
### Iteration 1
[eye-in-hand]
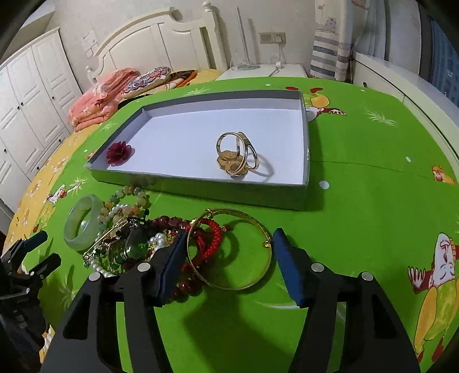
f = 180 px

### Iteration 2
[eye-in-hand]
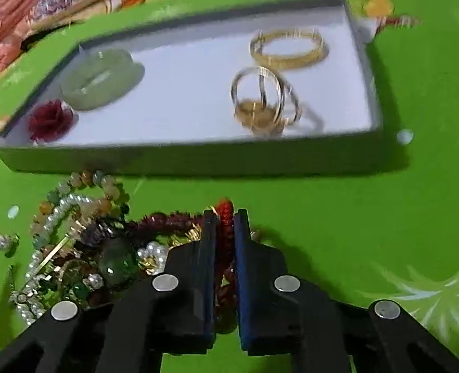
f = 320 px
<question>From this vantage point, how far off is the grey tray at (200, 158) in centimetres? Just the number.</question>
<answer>16.9</answer>
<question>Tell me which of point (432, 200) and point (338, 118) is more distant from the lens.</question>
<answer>point (338, 118)</answer>
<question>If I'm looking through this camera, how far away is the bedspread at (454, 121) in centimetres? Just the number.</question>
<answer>15.9</answer>
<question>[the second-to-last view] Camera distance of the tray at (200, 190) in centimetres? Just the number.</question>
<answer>15.1</answer>
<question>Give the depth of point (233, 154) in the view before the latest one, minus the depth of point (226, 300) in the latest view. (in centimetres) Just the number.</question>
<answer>4.1</answer>
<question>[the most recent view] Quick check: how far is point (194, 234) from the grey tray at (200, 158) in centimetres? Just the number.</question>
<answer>4.1</answer>
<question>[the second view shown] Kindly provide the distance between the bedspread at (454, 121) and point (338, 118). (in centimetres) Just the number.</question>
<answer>7.7</answer>
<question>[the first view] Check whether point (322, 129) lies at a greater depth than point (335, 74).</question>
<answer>No</answer>
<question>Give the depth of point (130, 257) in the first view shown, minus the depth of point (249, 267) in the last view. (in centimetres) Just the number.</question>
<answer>3.6</answer>
